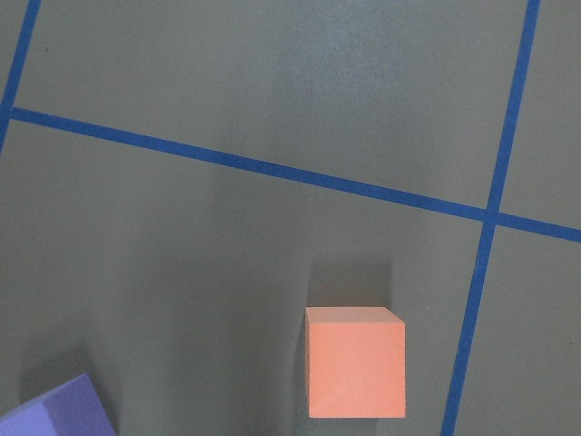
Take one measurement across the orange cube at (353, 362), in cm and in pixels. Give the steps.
Physical size ≈ 6.3 cm
Opposite edges: (306, 362), (404, 362)
Size in the image = 404 - 306 = 98 px
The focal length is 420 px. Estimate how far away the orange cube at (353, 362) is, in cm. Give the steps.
Distance = focal length × physical size / size in the image = 420 × 6.3 / 98 = 27.0 cm
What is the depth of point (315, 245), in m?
0.34
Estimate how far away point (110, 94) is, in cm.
34.2
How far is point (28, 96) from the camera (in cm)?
34.2
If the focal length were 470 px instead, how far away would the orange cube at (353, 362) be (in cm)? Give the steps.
Distance = focal length × physical size / size in the image = 470 × 6.3 / 98 = 30.2 cm
